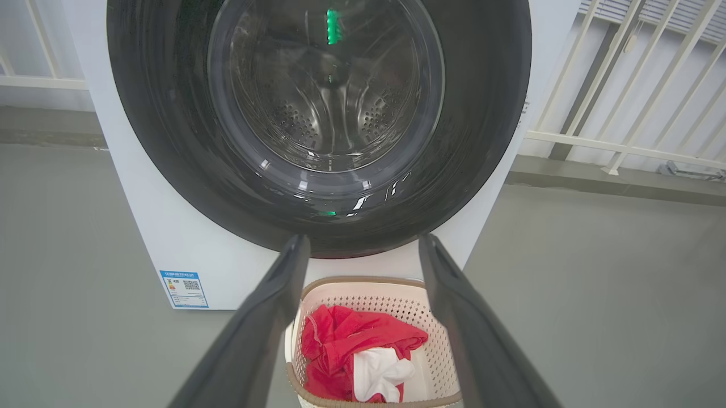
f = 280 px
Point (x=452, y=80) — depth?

14.7 inches

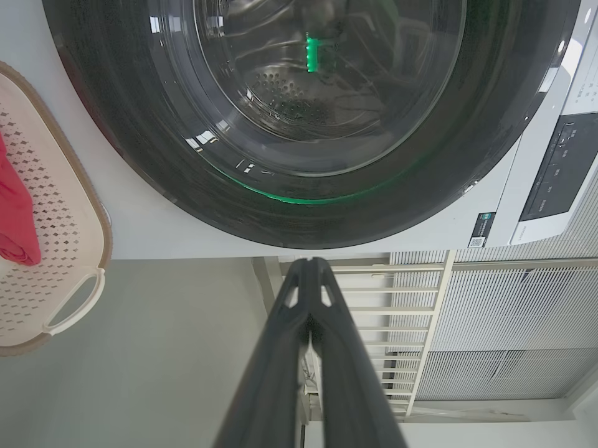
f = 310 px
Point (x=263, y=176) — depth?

17.1 inches

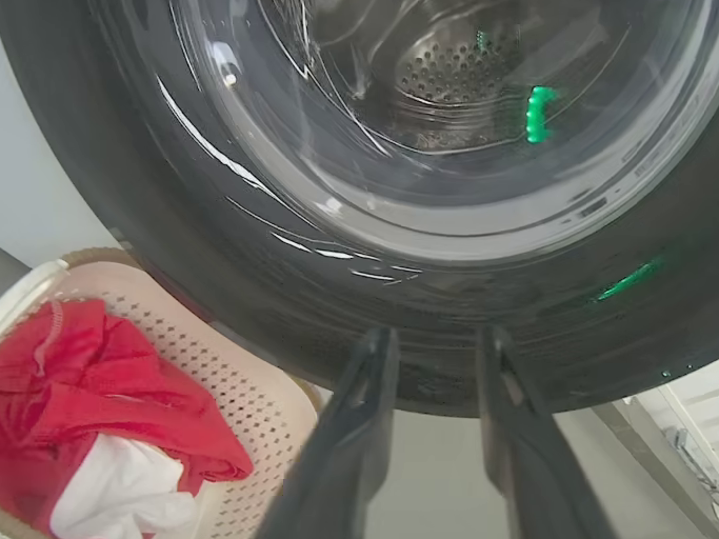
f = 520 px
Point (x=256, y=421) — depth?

22.0 inches

